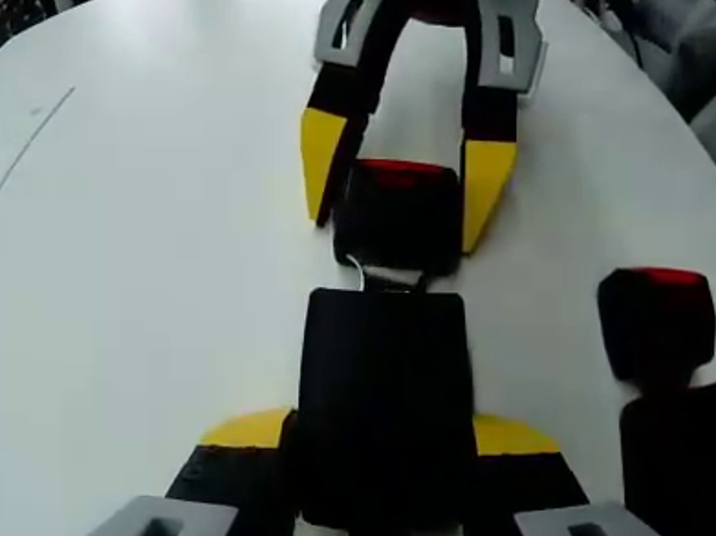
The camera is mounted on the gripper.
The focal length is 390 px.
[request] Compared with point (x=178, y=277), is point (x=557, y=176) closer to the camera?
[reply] no
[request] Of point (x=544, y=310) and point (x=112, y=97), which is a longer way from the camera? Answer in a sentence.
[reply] In terms of distance to the camera, between point (x=544, y=310) and point (x=112, y=97) the larger belongs to point (x=112, y=97).
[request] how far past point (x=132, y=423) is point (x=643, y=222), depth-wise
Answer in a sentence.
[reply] Taking point (x=132, y=423) as the reference, point (x=643, y=222) is farther away by 4.4 cm.
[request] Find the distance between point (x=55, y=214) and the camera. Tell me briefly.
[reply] The z-distance from the camera to point (x=55, y=214) is 18.6 cm.
